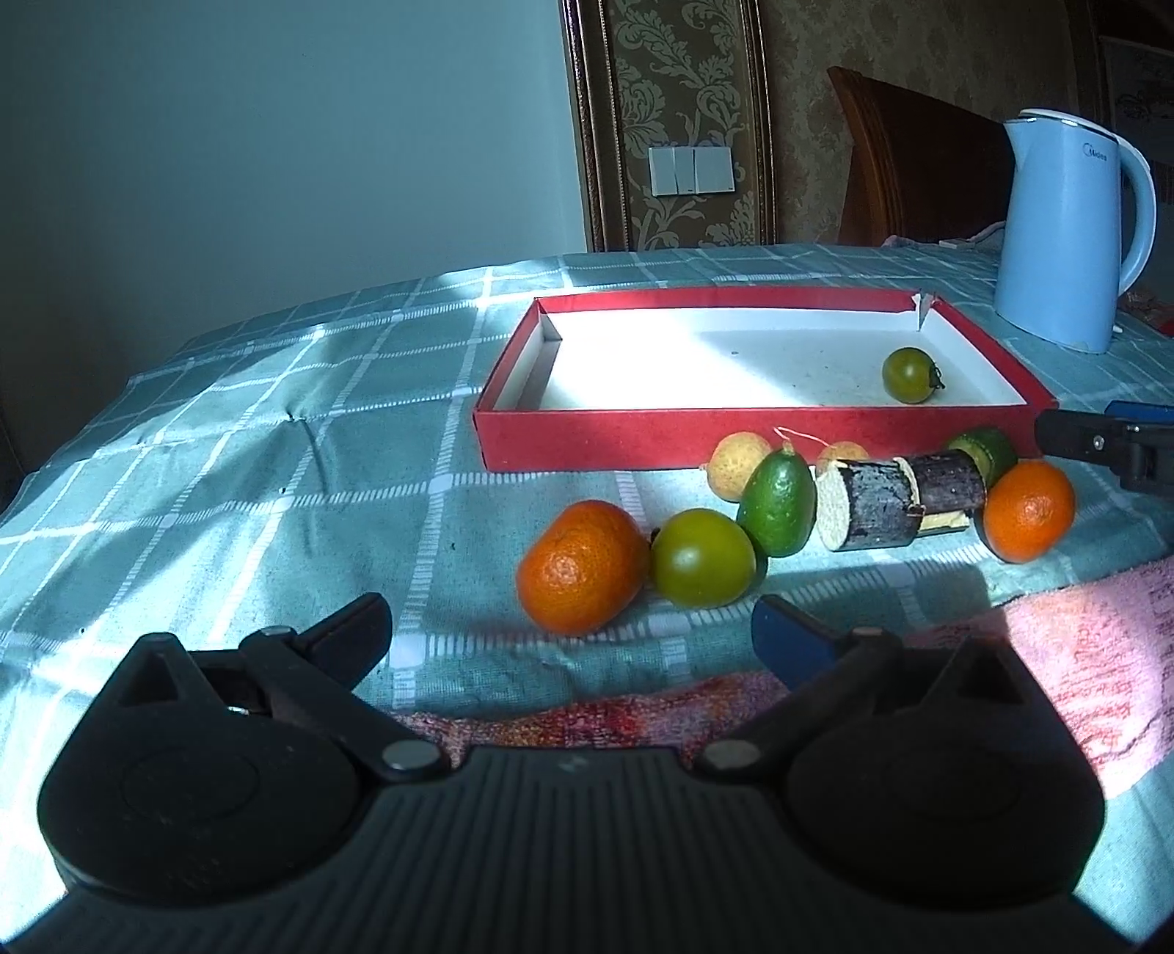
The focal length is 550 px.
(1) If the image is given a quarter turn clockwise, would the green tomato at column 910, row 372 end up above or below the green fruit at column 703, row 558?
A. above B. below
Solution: B. below
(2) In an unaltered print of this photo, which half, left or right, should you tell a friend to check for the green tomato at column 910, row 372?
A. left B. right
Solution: B. right
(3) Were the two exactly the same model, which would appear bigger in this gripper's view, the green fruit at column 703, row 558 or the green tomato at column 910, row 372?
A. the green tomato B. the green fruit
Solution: B. the green fruit
